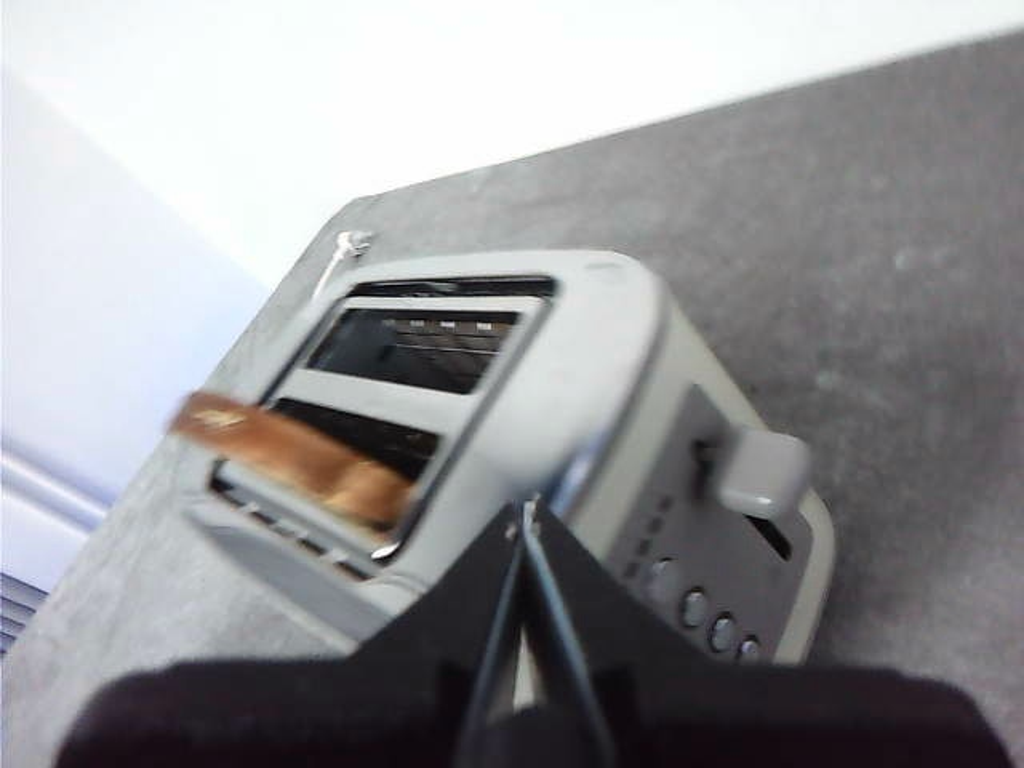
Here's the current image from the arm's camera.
Measured across, the lever at <760, 472> comes to 1.1 inches.
